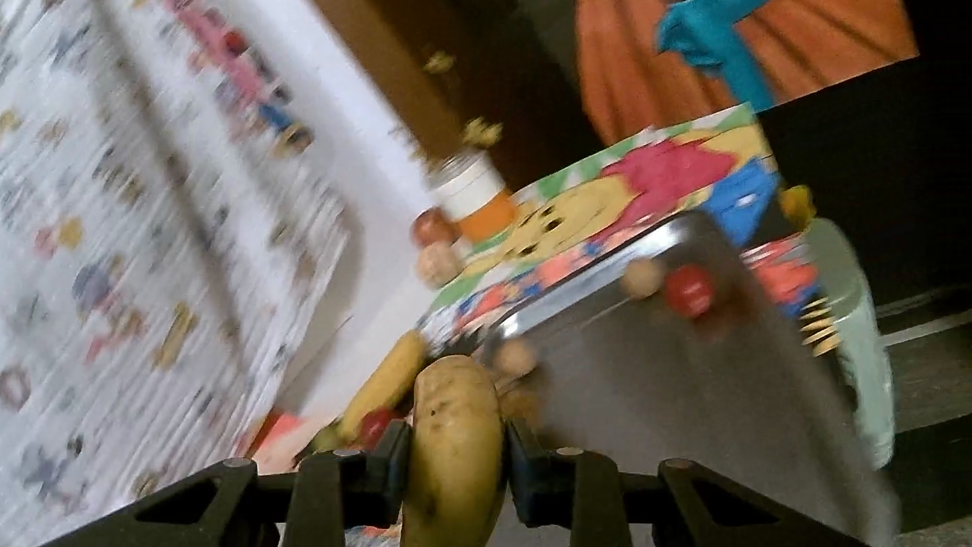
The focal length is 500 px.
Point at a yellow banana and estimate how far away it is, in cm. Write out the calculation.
Pixel: (456, 453)
Endpoints: (410, 458), (502, 468)
Apparent size = √((502 - 410)² + (468 - 458)²) = 93 px
Actual size ≈ 2.3 cm
Distance from the camera = focal length × actual size / apparent size = 500 × 2.3 / 93 = 12.4 cm
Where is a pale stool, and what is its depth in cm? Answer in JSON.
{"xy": [855, 332], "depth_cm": 51.6}
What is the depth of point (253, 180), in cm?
53.4
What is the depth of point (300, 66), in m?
0.66
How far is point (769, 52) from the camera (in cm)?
58.8
